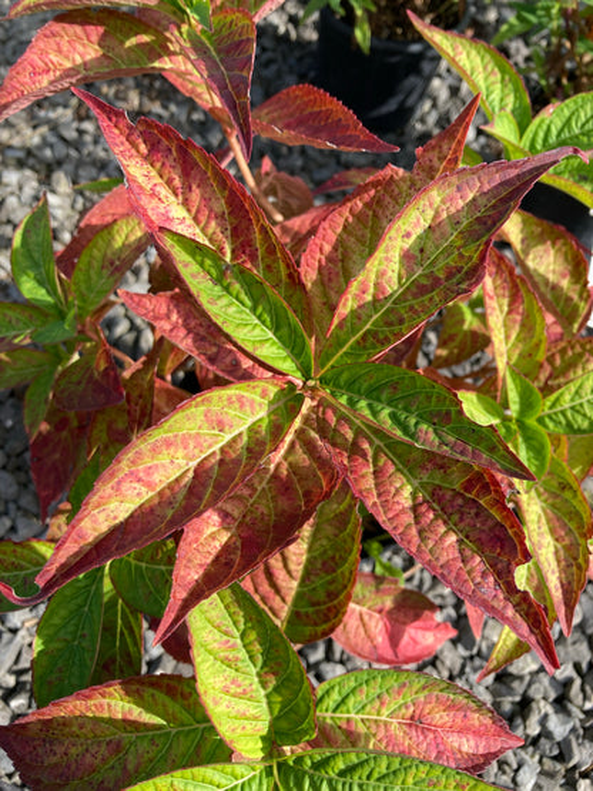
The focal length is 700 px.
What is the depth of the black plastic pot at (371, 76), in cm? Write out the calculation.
Edges: (319, 20), (439, 62)
Real size: about 14.4 cm
Size in the image = sqrt((439 - 319)^2 + (62 - 20)^2) = 127 px
Depth = focal length * real size / size in the image = 700 * 14.4 / 127 = 79.4 cm
